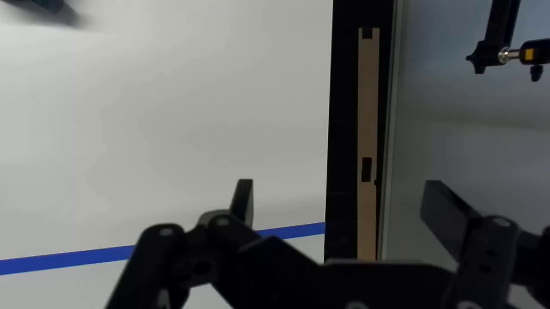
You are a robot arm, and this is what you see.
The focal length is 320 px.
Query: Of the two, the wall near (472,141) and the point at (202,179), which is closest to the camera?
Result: point at (202,179)
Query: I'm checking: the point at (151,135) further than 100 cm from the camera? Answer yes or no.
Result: no
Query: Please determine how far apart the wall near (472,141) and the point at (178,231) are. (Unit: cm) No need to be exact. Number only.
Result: 108
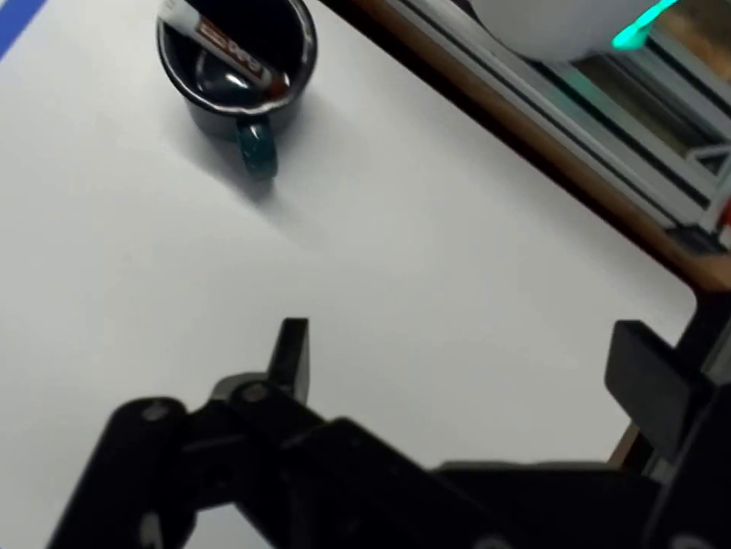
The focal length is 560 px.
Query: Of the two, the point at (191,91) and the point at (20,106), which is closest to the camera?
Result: point at (191,91)
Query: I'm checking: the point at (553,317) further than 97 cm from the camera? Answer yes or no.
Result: no
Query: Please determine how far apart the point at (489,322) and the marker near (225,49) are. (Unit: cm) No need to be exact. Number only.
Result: 30
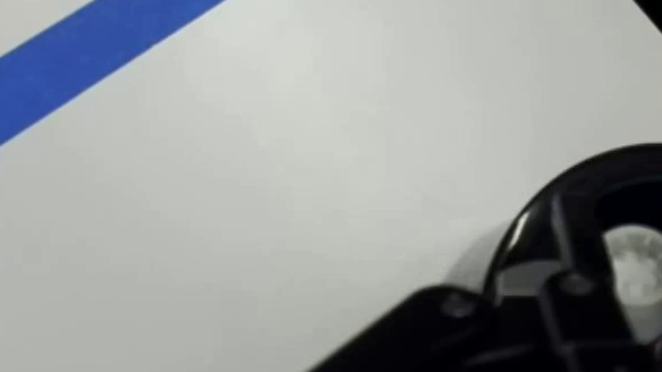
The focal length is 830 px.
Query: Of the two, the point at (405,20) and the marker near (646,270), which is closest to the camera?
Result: marker near (646,270)
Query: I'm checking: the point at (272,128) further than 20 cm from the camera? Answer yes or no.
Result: yes
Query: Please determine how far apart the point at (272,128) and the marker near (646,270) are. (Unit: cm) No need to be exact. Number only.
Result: 15
